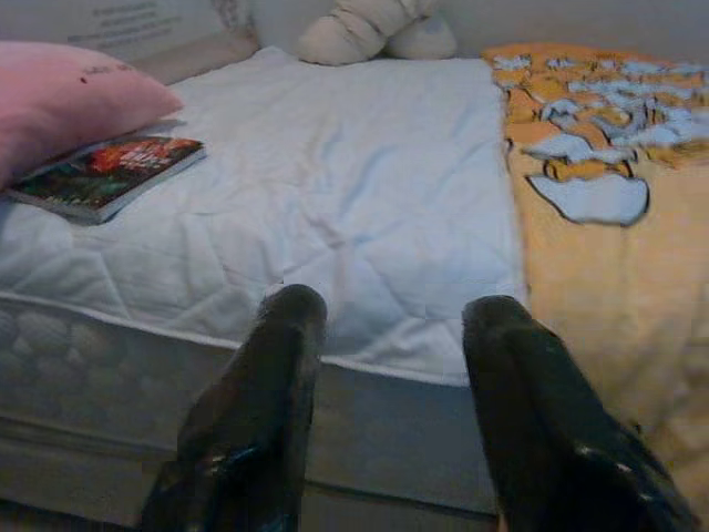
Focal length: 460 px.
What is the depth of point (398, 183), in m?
0.581
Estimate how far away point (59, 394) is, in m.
0.575
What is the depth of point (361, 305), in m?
0.437
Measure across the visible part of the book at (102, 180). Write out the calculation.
Real span ≈ 21.9 cm
Endpoints: (42, 207), (193, 140)
Span in pixels = √((193 - 42)² + (207 - 140)²) = 165 px
